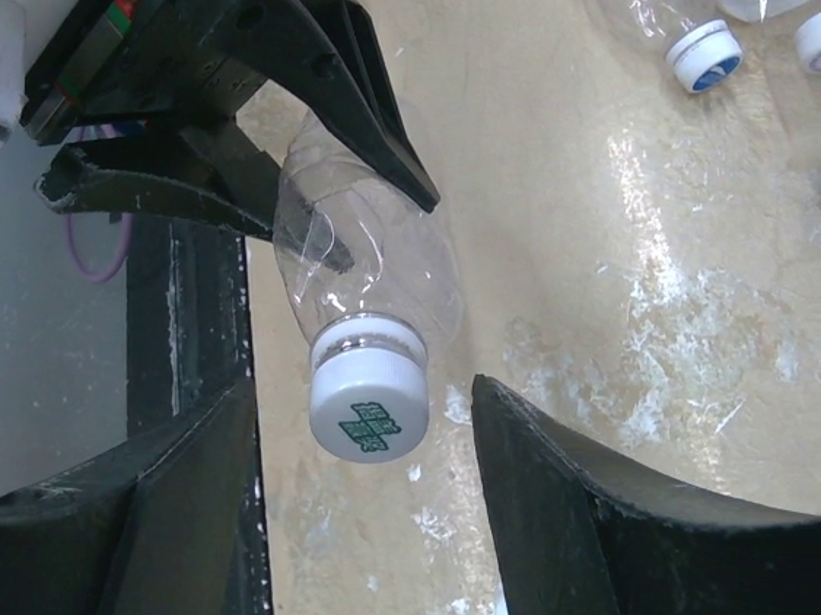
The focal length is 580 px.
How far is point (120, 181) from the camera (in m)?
0.166
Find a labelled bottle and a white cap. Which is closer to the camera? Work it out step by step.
Labelled bottle: pixel (369, 268), depth ≈ 15.8 cm
White cap: pixel (706, 56), depth ≈ 29.7 cm
Depths: 15.8 < 29.7
Closer: labelled bottle
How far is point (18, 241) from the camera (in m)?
0.530
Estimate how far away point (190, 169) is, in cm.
19.0
